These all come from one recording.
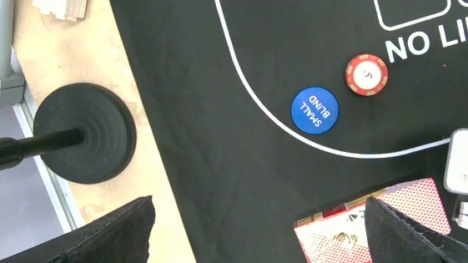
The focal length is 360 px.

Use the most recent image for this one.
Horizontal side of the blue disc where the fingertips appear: left
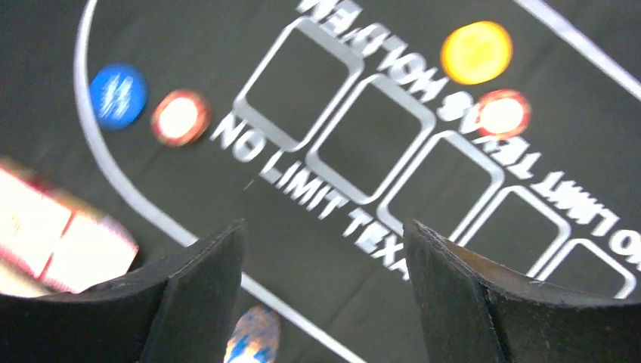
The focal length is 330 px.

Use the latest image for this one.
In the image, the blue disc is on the left.
